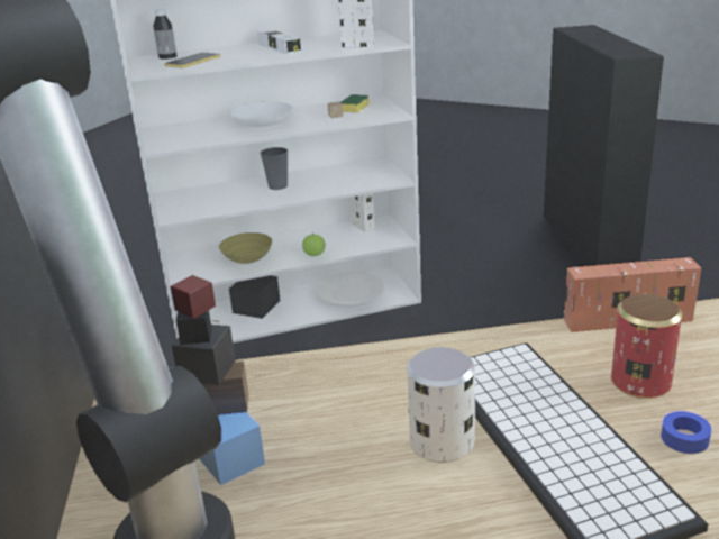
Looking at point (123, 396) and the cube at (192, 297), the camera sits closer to point (123, 396).
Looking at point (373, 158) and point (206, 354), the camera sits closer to point (206, 354).
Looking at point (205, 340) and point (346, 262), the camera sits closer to point (205, 340).
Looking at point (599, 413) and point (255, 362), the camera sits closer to point (599, 413).
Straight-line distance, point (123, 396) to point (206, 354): 17.4 centimetres.
